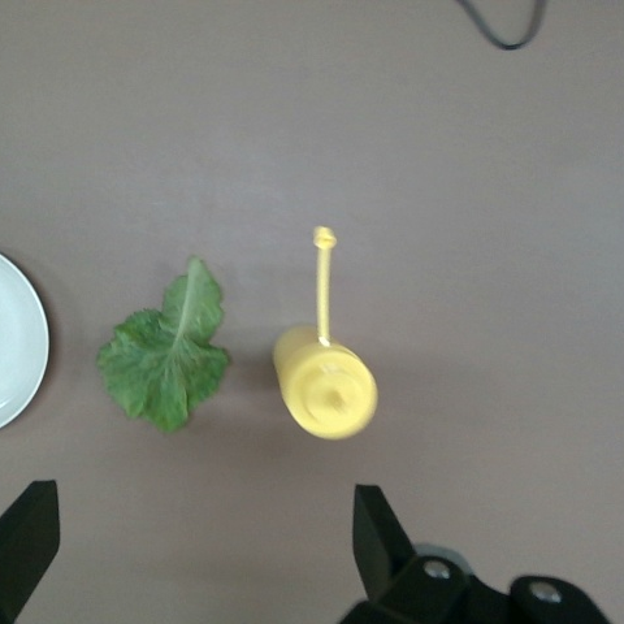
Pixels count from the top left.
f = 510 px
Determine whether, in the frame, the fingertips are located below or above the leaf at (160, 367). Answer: below
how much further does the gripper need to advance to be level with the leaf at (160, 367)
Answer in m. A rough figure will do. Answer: 0.33
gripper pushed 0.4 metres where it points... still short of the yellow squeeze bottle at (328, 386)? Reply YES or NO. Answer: NO
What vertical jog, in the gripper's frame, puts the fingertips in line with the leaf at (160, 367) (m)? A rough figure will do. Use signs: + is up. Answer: -0.03
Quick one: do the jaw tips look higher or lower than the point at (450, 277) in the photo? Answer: lower
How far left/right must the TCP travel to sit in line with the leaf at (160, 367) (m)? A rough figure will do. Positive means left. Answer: 0.07
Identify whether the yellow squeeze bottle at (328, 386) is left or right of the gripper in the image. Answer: right
